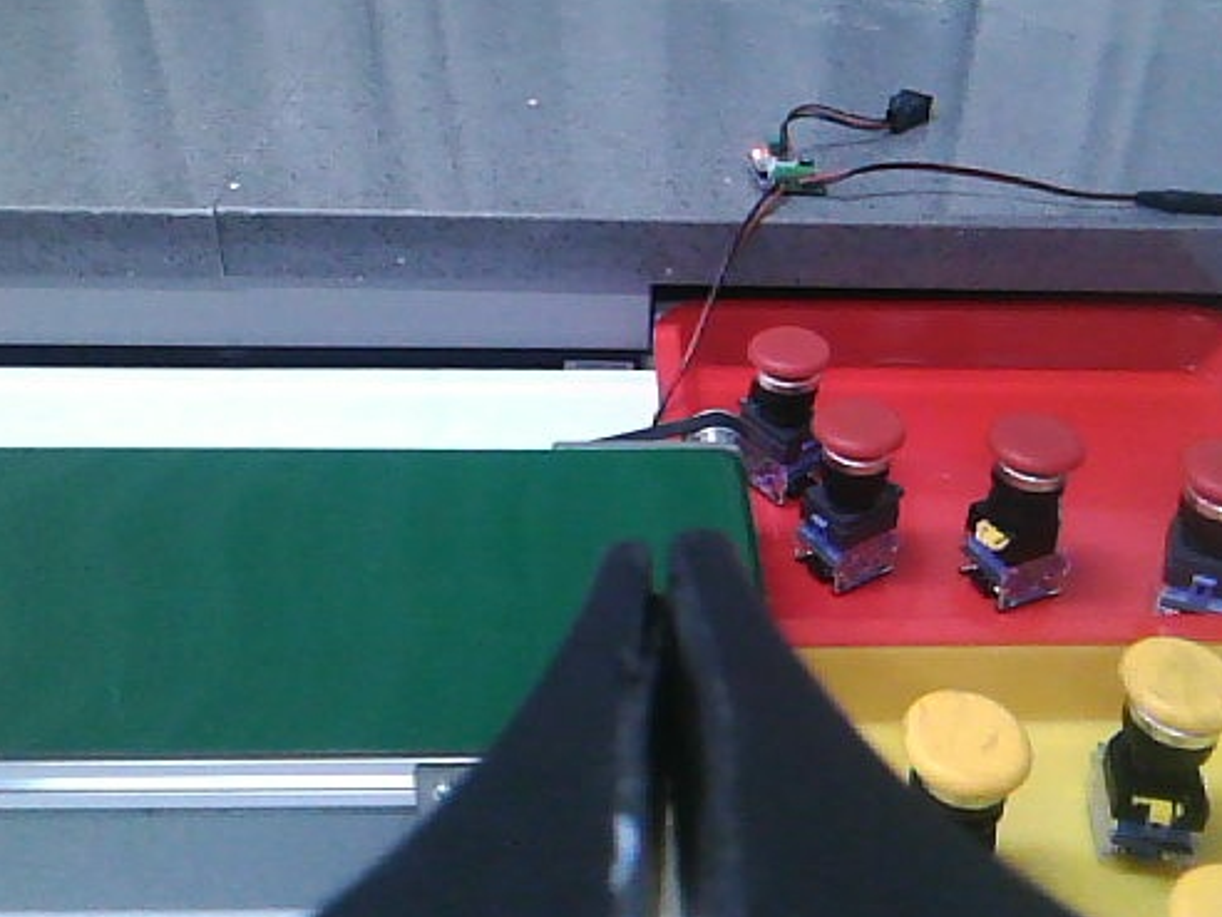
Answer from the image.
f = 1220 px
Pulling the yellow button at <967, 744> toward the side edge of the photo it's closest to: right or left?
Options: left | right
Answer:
right
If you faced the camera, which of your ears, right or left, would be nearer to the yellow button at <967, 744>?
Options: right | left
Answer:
left
